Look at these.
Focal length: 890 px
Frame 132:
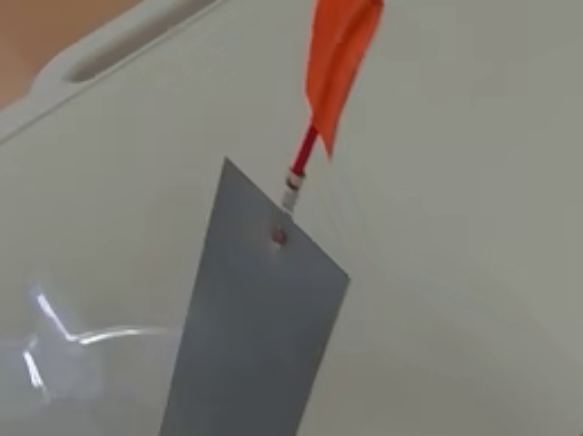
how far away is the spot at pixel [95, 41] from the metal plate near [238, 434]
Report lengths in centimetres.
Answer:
Around 28.3cm.
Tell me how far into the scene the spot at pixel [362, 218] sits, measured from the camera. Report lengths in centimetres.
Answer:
Approximately 32.3cm.
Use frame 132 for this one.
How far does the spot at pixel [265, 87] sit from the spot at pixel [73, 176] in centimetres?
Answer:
It's about 8.6cm.
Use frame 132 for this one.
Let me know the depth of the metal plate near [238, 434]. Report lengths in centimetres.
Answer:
18.8cm, roughly.
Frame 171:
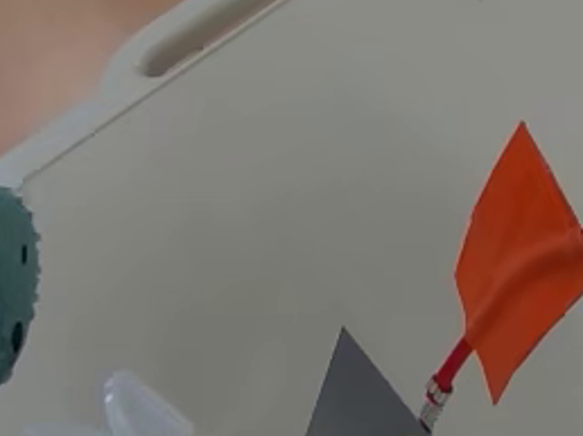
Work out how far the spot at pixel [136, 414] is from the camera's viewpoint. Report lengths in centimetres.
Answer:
About 29.0cm.
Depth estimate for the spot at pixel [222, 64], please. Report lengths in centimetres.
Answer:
The spot at pixel [222, 64] sits about 34.9cm away.
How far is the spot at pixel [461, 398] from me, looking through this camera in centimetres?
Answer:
Around 25.9cm.
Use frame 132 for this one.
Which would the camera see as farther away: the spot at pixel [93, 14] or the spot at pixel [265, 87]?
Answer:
My answer is the spot at pixel [93, 14].
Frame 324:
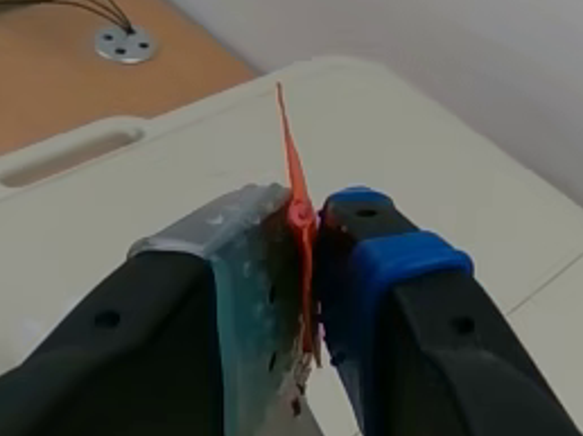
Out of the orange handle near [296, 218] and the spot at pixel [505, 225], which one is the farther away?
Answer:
The spot at pixel [505, 225] sits farther back.
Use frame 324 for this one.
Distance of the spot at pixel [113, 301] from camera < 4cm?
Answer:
no
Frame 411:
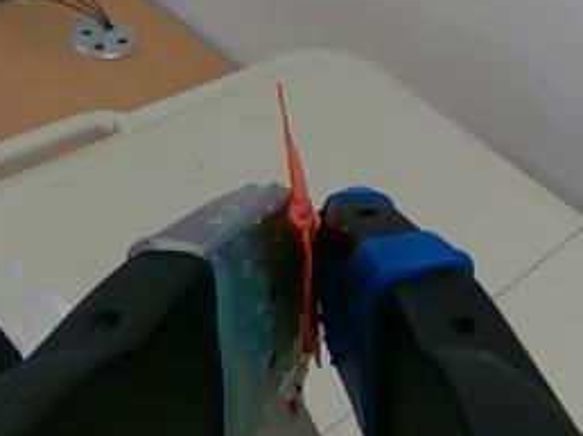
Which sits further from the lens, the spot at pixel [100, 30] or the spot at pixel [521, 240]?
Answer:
Looks like the spot at pixel [100, 30].
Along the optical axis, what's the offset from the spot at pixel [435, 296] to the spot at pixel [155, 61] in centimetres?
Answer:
The spot at pixel [155, 61] is farther by 95.2cm.
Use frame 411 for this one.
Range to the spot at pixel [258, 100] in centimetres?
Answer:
Somewhere near 66.4cm.
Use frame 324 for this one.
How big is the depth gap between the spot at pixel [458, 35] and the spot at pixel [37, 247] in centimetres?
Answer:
By about 28.3cm.
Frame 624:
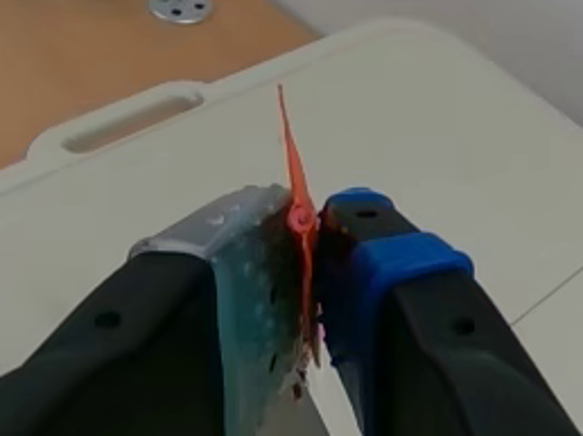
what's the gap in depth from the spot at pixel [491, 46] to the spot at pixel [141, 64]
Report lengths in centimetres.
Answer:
Approximately 13.3cm.
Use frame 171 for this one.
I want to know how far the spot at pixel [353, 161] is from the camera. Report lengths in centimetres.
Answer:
About 31.0cm from the camera.
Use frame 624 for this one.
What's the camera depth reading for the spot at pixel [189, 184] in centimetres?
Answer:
Depth: 56.6cm.
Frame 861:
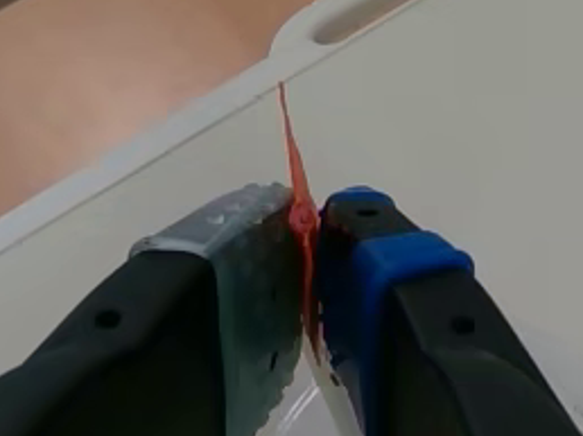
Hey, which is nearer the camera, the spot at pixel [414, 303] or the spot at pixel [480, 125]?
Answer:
The spot at pixel [414, 303], I think.
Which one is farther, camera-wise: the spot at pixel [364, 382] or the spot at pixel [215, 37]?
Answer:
That's the spot at pixel [215, 37].
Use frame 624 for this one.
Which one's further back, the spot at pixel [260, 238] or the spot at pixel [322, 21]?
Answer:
The spot at pixel [322, 21], it's more distant.
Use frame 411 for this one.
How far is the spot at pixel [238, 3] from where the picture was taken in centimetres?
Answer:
Depth: 101.7cm.
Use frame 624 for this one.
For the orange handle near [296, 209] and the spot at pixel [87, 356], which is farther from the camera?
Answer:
the orange handle near [296, 209]
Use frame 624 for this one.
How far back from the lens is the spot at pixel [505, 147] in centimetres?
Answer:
Estimated at 61.9cm.
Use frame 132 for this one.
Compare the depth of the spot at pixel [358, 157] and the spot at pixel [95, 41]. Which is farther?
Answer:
The spot at pixel [95, 41] is more distant.
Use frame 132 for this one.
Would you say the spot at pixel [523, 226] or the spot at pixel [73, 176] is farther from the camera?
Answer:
The spot at pixel [73, 176], I'd say.
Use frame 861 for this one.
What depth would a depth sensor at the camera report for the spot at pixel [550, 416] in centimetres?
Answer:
Around 7.4cm.
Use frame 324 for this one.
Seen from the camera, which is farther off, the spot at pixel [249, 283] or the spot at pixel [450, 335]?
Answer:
Farther: the spot at pixel [249, 283]
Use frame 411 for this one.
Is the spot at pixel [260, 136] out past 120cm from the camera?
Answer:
no
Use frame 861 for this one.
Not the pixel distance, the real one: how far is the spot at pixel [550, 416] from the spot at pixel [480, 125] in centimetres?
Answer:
Straight line: 28.3cm.
